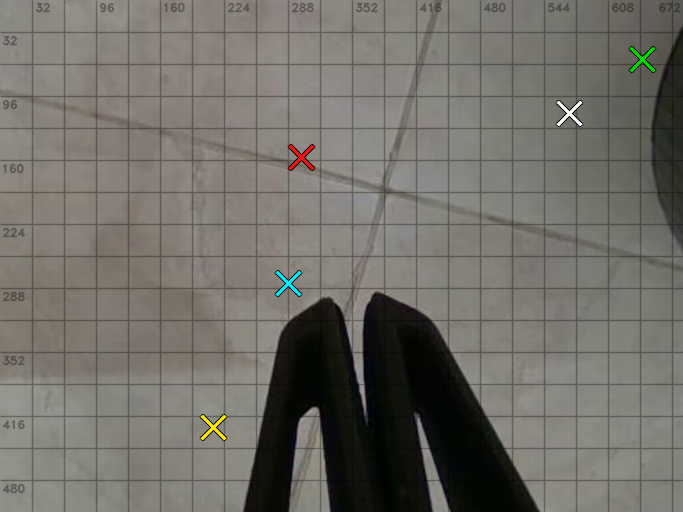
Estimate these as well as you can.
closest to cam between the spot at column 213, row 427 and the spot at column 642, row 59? Looks like the spot at column 642, row 59.
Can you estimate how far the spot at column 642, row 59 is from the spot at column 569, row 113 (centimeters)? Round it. About 4cm, straight-line.
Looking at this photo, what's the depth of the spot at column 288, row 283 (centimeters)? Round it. It's about 47cm away.
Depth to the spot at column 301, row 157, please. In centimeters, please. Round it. The spot at column 301, row 157 sits about 45cm away.
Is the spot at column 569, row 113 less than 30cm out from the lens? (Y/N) N
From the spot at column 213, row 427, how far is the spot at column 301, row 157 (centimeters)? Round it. Roughly 16cm in a straight line.
